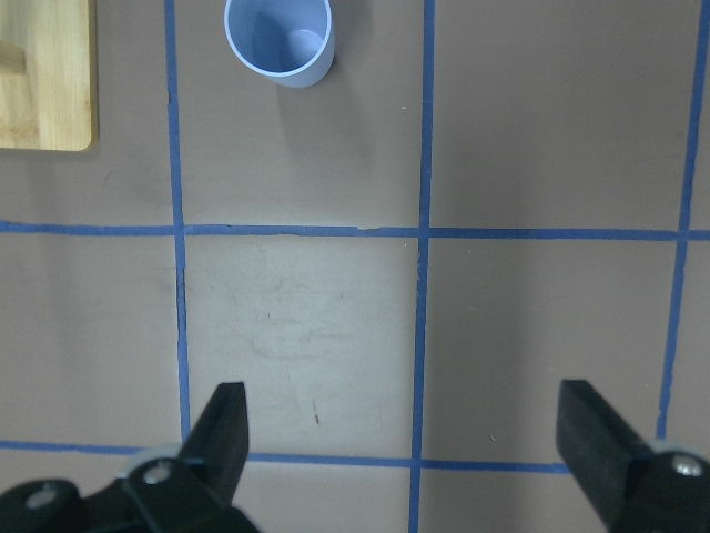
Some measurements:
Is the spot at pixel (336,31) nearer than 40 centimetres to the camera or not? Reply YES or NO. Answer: NO
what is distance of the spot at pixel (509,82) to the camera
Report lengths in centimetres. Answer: Its depth is about 46.8 centimetres.
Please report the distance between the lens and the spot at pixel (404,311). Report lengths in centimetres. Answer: Maybe 50.5 centimetres.
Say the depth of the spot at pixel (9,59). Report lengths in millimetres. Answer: It's about 467 millimetres away.
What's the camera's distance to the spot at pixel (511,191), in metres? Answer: Roughly 0.482 metres.
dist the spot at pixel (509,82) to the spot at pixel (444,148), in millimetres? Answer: Around 81 millimetres.
